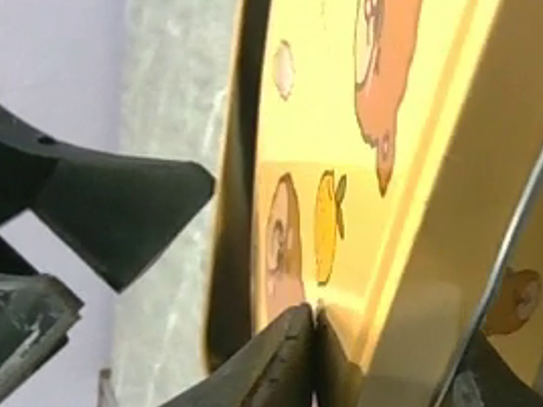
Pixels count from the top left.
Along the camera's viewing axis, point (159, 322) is 23 in out.
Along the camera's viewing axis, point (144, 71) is 23 in out.
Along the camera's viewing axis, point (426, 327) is 4 in out.
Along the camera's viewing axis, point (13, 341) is 9 in out.
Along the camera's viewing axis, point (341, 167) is 5 in out.
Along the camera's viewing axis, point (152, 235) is 12 in out.
